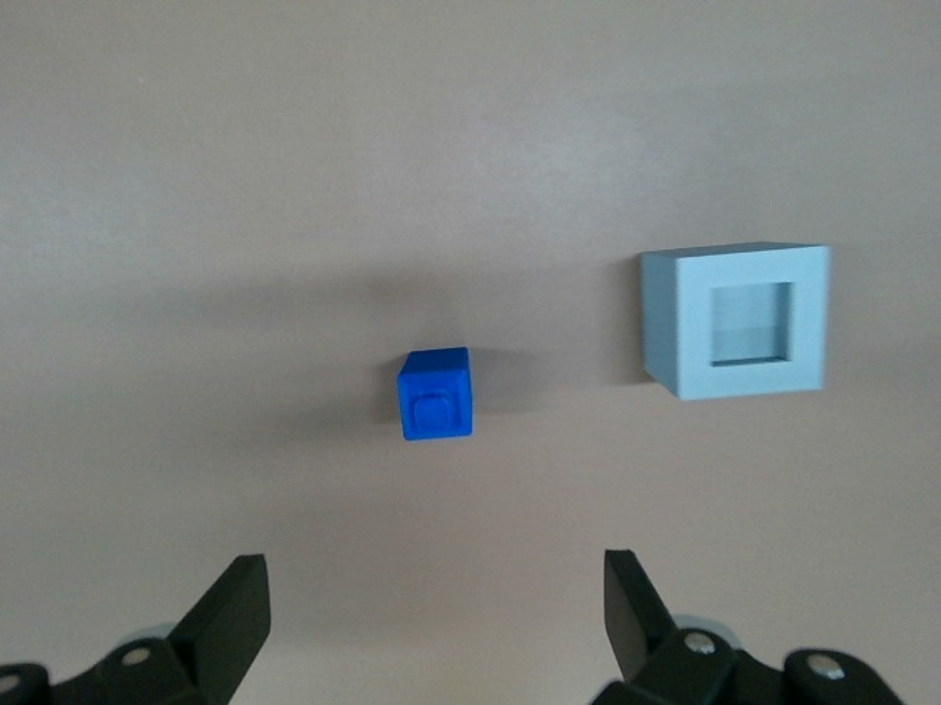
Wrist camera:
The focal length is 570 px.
### Given the gripper's current pointing direction, how far ahead of the fingertips is the blue block @ (732, 312)? I need it in meters.
0.209

### Work out how far left or right the blue block @ (732, 312) is from the claw. I need it in meters.
0.169 right

